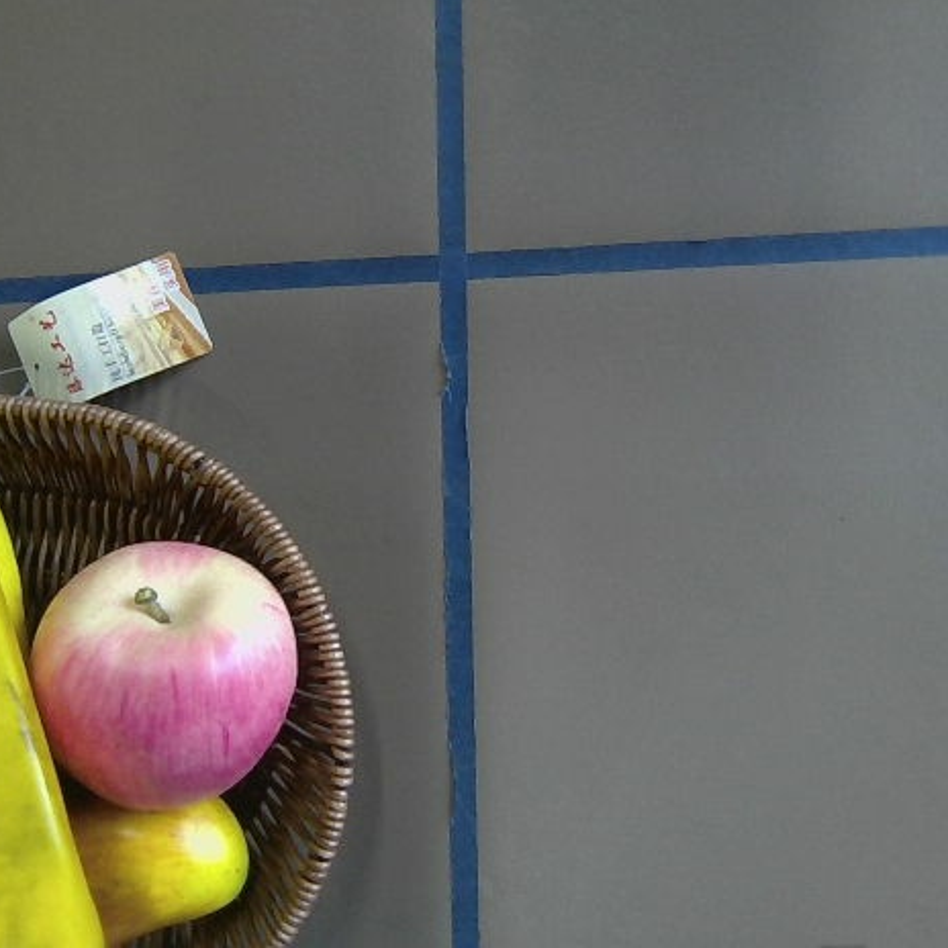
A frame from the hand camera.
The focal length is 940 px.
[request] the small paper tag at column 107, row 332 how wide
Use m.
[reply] roughly 0.04 m
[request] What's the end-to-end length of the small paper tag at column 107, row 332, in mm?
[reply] My estimate is 72 mm.
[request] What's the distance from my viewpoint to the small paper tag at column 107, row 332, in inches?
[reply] Looks like 14 in.
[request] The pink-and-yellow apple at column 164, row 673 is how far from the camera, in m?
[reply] Close to 0.28 m.
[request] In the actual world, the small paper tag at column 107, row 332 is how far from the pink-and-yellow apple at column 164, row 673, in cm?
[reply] Somewhere around 15 cm.
